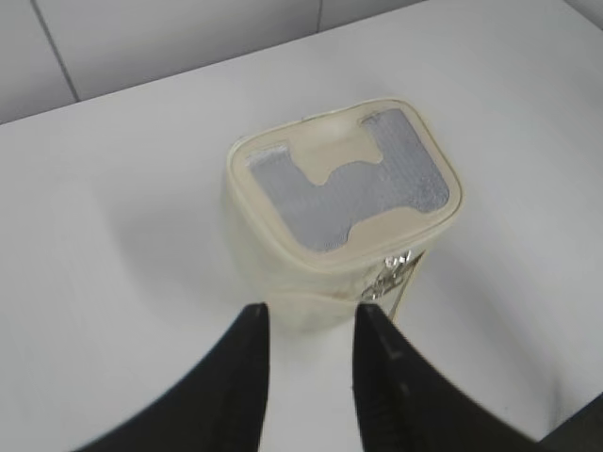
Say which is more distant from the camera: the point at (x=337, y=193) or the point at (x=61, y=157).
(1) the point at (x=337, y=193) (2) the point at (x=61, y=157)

2

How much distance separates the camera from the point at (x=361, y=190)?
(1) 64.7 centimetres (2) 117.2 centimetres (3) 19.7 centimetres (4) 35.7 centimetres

4

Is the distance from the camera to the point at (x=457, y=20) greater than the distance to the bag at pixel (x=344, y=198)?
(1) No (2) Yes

2

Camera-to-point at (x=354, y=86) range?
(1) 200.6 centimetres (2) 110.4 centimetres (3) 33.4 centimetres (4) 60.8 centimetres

4

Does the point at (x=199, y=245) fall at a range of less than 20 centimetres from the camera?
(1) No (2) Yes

1

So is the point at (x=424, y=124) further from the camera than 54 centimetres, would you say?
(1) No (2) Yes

1

